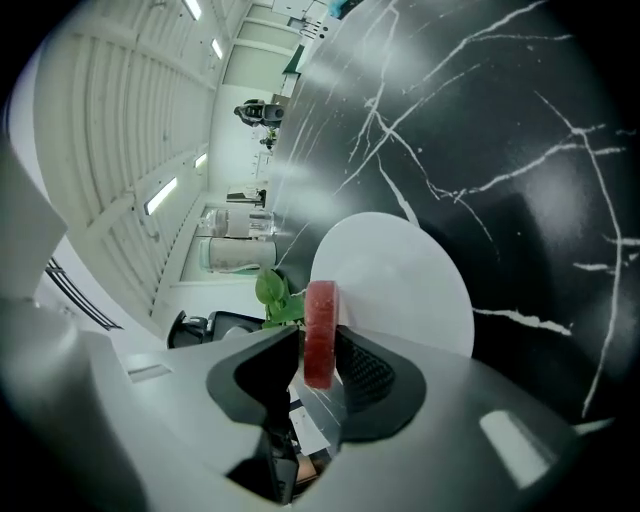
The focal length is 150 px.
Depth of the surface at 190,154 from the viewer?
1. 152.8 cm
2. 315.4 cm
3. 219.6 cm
2

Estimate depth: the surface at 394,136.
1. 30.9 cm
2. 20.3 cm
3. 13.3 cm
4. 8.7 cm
4

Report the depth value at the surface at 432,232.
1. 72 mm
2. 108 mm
1

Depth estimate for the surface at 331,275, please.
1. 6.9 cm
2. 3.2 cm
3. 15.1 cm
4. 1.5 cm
3

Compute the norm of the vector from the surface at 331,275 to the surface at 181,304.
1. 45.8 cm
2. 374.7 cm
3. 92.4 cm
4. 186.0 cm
2

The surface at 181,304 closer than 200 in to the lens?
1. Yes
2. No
1

